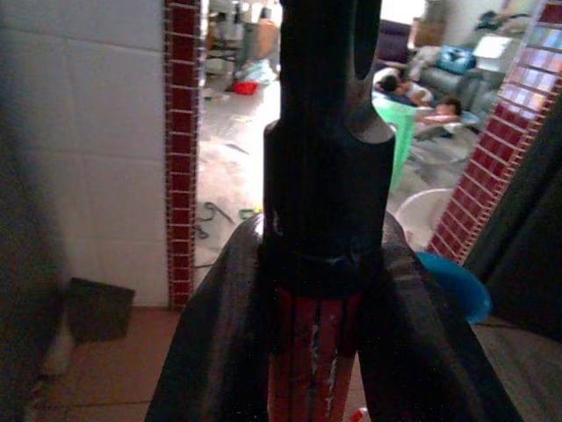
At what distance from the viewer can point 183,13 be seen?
2.089 feet

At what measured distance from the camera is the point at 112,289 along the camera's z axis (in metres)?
0.979

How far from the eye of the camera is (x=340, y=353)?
0.076 m

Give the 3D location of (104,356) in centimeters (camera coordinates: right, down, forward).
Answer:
(-44.9, 36.9, 89.3)

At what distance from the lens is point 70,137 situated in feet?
2.468

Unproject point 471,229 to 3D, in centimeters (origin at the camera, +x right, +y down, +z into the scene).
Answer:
(58.8, 6.5, 111.5)

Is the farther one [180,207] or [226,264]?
[180,207]

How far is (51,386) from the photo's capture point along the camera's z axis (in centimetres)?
82.4

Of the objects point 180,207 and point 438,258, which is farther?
point 438,258

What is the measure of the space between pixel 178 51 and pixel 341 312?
2.339 feet

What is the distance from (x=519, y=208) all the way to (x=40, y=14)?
1.229m

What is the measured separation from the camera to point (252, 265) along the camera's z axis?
67 mm

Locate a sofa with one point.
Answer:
(445, 81)

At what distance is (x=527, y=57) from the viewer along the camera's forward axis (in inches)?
38.08

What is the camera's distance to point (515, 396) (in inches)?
38.73

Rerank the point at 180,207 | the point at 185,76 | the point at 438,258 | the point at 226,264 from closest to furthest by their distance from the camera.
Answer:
the point at 226,264 < the point at 185,76 < the point at 180,207 < the point at 438,258

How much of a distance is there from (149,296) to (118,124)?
1.667 feet

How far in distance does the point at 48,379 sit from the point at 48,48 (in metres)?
0.724
